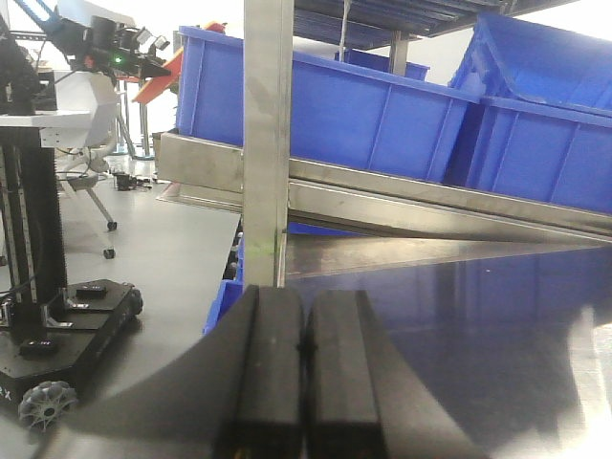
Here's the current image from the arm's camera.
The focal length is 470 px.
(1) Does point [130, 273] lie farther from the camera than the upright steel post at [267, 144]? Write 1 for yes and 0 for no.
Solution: 1
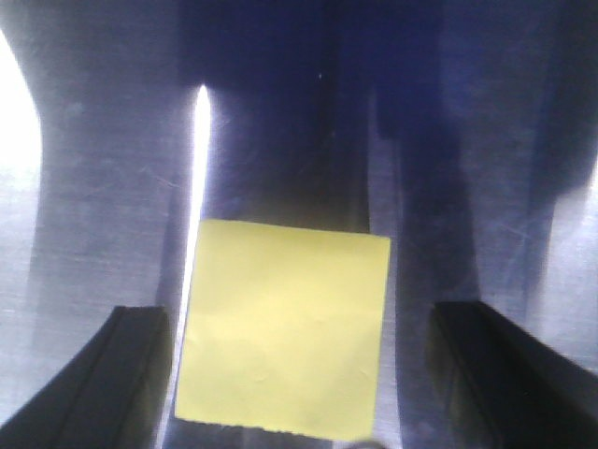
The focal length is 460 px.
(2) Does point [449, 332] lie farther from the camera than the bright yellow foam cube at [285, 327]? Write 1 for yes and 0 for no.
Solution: 0
